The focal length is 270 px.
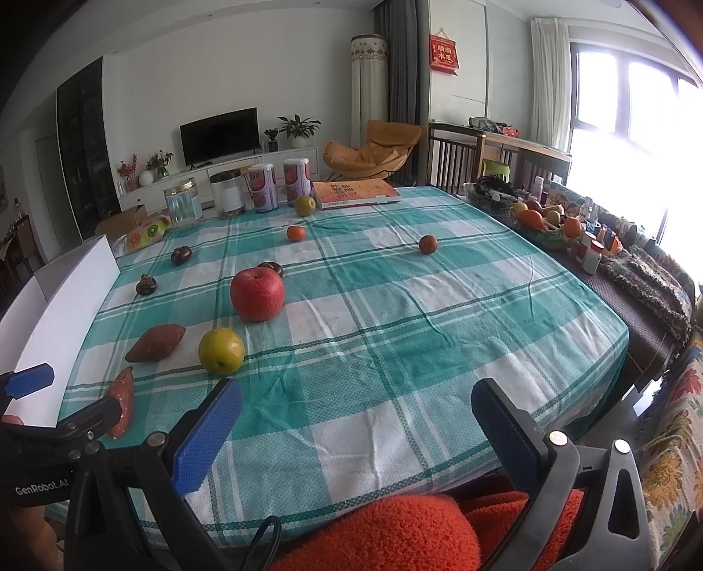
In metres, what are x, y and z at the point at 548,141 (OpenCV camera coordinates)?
(2.183, -1.830, 2.070)

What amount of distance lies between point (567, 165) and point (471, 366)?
313.1cm

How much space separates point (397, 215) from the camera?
58.3cm

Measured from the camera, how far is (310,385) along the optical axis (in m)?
0.25

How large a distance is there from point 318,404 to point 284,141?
300.8 cm

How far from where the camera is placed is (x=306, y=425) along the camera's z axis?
0.22m

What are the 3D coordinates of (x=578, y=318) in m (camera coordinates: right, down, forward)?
(0.341, 0.024, 0.311)

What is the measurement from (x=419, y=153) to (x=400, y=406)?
2.66m

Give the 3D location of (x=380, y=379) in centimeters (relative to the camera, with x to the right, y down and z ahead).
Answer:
(2.4, 7.5, 25.8)

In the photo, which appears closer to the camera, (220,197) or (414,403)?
(414,403)

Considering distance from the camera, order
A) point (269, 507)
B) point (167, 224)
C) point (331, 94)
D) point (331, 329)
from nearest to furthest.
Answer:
point (269, 507), point (331, 329), point (167, 224), point (331, 94)

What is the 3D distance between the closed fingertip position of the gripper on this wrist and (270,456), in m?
0.13

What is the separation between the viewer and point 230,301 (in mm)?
355

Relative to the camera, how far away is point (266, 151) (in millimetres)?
2504

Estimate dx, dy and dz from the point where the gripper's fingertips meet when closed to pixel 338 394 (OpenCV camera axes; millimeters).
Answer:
(-18, 50, 115)

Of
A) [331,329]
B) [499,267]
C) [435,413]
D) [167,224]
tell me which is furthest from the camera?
[167,224]

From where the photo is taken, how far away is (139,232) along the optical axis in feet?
1.70

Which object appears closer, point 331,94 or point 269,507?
point 269,507

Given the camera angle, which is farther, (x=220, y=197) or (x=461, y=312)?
(x=220, y=197)

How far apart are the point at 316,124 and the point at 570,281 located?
2.96 metres

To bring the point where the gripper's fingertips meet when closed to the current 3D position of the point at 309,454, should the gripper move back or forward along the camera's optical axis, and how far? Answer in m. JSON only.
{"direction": "forward", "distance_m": 0.068}

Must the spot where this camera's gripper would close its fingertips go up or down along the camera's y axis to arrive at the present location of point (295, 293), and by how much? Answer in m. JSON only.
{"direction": "up", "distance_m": 0.049}

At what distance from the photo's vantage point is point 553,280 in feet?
1.28

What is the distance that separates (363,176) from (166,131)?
2.30 m

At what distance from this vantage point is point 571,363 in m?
0.25

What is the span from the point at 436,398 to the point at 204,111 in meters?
3.23

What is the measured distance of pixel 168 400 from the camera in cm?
22.5
